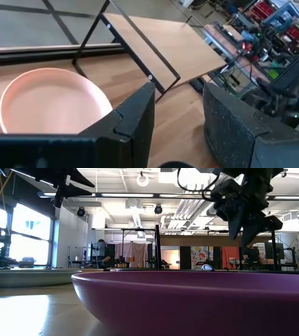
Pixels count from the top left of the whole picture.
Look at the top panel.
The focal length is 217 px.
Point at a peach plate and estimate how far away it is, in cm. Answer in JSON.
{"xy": [54, 102], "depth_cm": 38.2}
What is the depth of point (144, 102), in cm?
8.1
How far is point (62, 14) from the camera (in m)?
2.143
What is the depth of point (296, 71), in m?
0.643
